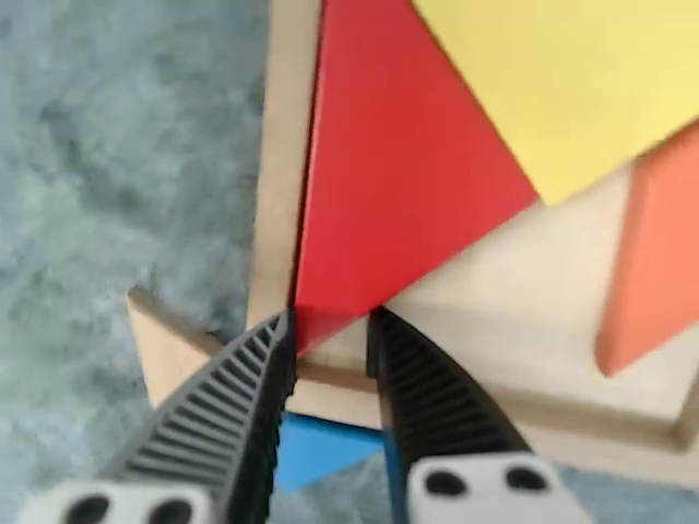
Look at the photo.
The range from the camera to the point at [692, 316] is 4.4 inches.
The picture puts the large yellow triangle at pixel [567, 75] at a depth of 3.7 inches.
The range from the camera to the large red triangle at pixel [392, 187] is 4.2 inches.
The square wooden tray at pixel [280, 131] is at a depth of 4.2 inches.
The distance from the camera to the point at [672, 108] is 3.8 inches.
